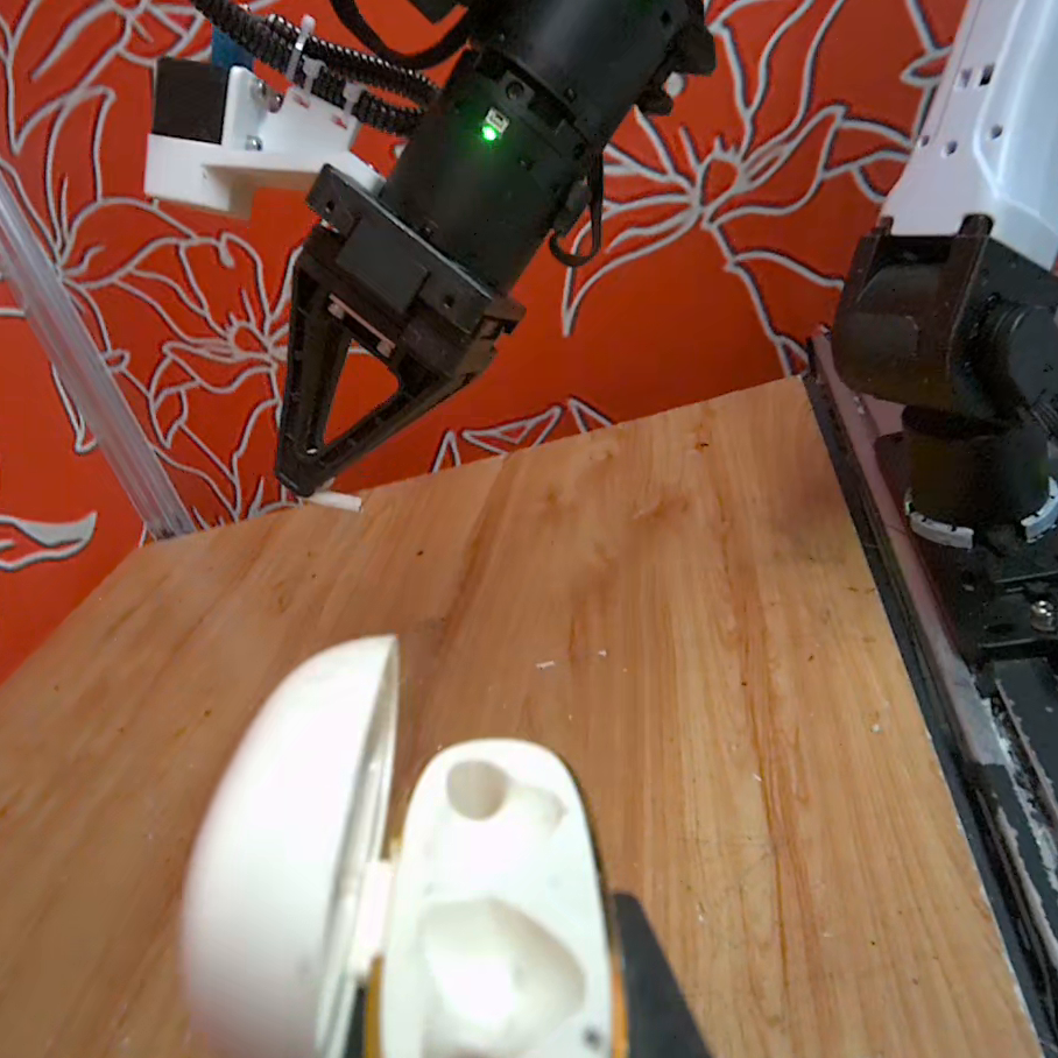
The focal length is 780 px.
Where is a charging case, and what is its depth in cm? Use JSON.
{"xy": [466, 922], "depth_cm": 6.8}
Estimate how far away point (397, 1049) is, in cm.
6.1
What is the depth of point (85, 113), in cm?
75.4
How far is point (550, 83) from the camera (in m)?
0.255
